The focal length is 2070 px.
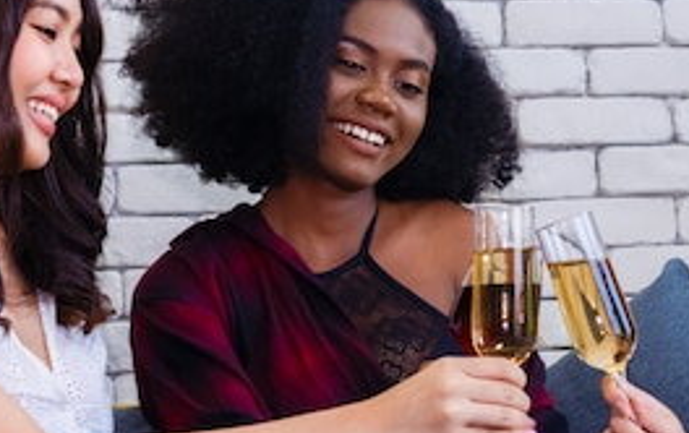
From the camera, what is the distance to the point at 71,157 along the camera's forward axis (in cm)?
230

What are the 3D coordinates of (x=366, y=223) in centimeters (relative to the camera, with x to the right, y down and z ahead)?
(3, 1, 253)

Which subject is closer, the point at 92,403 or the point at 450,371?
the point at 450,371

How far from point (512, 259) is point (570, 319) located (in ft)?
0.25

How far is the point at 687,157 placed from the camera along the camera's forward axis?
3362mm

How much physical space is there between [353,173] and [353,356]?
0.72 feet

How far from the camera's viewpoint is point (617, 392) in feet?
6.25

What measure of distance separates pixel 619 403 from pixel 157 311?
2.19ft

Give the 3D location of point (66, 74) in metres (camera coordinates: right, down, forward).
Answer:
(-0.28, -0.14, 2.13)

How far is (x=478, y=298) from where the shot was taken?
1887mm

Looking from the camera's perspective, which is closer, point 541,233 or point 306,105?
point 541,233

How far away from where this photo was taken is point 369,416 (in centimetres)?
188

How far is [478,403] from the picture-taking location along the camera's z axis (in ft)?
6.07

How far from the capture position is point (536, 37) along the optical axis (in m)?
3.36

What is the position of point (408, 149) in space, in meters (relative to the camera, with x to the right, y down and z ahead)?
(0.08, -0.08, 2.50)

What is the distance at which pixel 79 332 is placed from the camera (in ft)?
7.45

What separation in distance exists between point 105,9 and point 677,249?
1.00 metres

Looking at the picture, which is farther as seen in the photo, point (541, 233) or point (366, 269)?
point (366, 269)

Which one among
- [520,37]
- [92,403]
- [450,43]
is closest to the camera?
[92,403]

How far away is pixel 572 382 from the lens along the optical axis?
2.76 meters

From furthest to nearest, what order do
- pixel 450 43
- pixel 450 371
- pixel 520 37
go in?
pixel 520 37, pixel 450 43, pixel 450 371

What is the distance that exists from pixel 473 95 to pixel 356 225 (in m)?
0.28

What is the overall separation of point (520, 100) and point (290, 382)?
1.11 m
